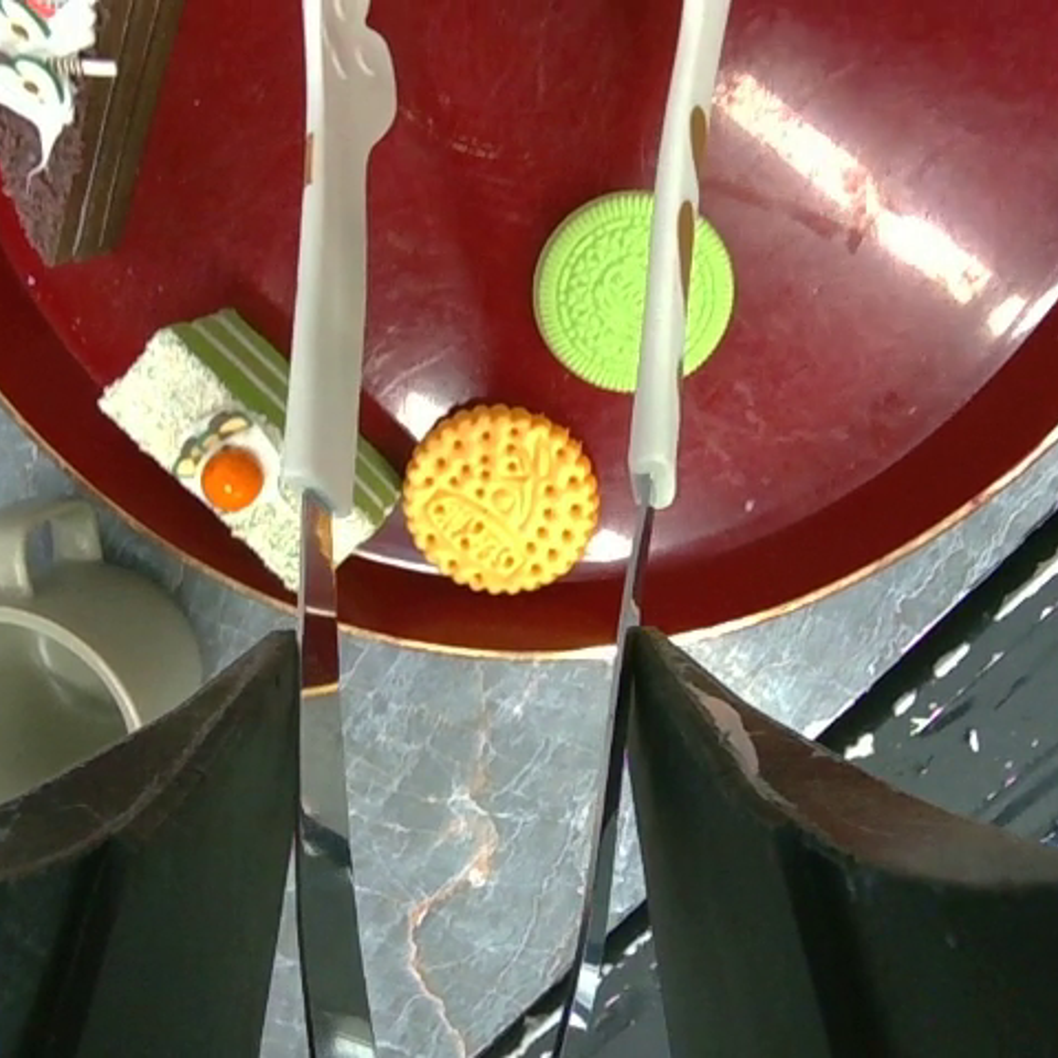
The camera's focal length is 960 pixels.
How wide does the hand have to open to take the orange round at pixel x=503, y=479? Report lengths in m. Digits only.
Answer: 0.048
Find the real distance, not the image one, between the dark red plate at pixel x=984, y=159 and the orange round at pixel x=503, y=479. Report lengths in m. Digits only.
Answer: 0.127
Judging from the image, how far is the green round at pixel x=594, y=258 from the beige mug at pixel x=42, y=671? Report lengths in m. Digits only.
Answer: 0.192
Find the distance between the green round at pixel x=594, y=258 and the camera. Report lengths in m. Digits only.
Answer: 0.215
